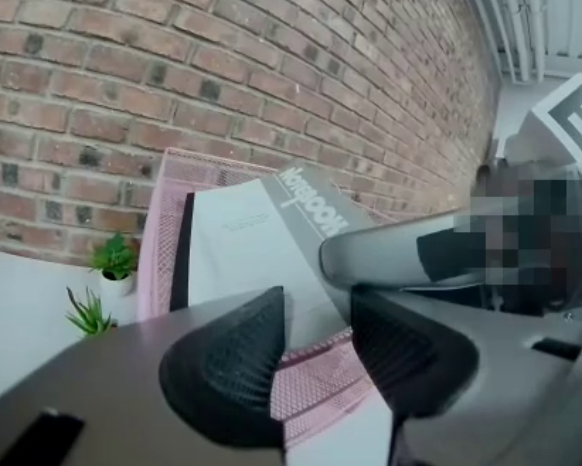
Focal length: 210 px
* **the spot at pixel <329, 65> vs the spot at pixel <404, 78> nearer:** spot at pixel <329, 65>
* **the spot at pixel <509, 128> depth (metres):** 1.352
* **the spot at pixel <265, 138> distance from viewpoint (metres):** 0.444
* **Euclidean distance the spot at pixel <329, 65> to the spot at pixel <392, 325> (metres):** 0.574
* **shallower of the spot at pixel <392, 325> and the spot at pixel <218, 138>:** spot at pixel <392, 325>
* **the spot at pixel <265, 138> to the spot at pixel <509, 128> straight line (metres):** 2.573
